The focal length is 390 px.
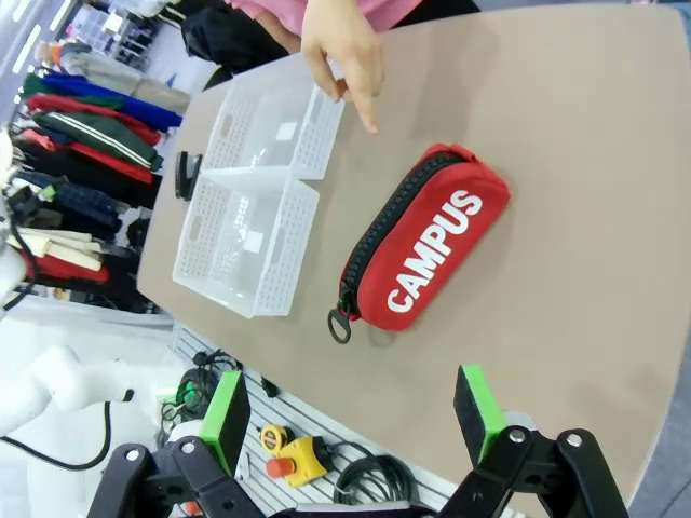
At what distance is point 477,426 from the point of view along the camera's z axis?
103 millimetres

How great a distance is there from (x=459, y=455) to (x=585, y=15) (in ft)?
1.78

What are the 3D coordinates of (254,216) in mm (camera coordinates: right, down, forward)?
(-165, -88, 691)

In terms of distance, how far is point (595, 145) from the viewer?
33.6 centimetres

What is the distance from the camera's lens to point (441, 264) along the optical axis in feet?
1.35

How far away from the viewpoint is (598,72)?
338 millimetres

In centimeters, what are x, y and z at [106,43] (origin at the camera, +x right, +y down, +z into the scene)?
(-458.3, -423.9, 565.5)

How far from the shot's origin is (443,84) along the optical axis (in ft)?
1.56

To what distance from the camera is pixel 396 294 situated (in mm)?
416

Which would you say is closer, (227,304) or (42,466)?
(227,304)

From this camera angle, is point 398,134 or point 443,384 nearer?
point 443,384

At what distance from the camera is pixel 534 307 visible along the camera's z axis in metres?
0.35

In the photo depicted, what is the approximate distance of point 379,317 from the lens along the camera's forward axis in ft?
1.35

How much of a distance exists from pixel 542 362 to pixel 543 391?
2.9 centimetres

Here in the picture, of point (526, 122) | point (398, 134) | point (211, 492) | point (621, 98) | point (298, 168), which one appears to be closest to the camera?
point (211, 492)

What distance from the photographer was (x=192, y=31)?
1.87 meters

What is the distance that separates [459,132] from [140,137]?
6.293ft

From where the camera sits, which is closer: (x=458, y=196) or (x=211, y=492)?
(x=211, y=492)

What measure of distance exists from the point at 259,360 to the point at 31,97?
1.89 metres

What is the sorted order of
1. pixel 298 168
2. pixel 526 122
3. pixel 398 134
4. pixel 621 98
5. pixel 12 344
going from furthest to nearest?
1. pixel 12 344
2. pixel 298 168
3. pixel 398 134
4. pixel 526 122
5. pixel 621 98

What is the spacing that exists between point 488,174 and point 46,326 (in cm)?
203.3

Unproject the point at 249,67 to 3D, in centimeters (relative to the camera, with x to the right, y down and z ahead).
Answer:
(-52.7, -108.5, 192.7)

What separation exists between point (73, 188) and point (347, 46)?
1.82 m
